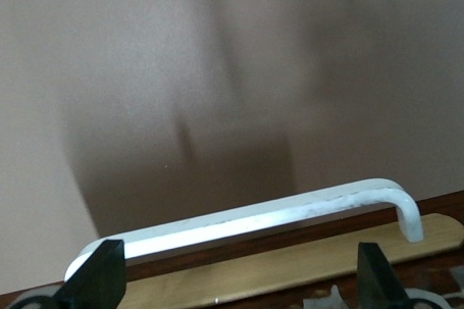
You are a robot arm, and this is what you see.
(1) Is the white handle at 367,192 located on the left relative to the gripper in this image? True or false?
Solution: False
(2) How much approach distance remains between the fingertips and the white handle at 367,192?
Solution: Roughly 1.5cm
